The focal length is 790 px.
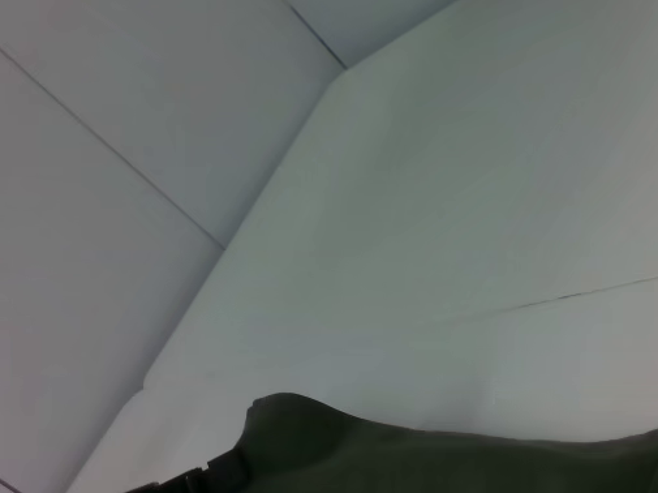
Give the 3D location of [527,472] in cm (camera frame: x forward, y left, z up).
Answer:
(39.8, -9.9, -11.3)

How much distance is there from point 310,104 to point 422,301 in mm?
668

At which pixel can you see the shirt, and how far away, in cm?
[461,492], 42.2 cm

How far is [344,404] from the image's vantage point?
57.0 centimetres

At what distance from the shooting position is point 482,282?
1.798 ft

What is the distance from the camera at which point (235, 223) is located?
108.6 centimetres

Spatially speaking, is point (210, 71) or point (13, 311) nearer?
point (13, 311)

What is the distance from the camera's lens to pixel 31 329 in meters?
0.898

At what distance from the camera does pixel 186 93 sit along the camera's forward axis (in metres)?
1.069

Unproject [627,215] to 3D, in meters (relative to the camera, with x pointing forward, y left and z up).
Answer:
(0.484, -0.183, 0.019)

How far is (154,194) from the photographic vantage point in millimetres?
1018

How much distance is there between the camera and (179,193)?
40.94 inches

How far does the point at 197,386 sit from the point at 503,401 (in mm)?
426

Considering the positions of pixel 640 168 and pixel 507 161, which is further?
pixel 507 161

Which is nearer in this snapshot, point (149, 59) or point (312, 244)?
point (312, 244)

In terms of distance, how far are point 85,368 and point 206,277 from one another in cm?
19.7

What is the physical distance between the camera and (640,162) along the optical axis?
20.15 inches

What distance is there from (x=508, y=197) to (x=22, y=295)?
0.572 meters
